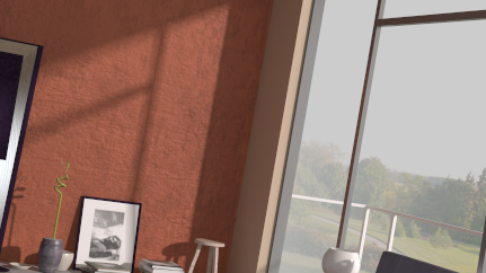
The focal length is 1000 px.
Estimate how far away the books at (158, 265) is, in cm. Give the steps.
Edges: (138, 263), (182, 268)
True size ≈ 33.6 cm
Apparent size = √((182 - 138)² + (268 - 263)²) = 44 px
Distance from the camera = focal length · true size / apparent size = 1000 · 33.6 / 44 = 763.6 cm
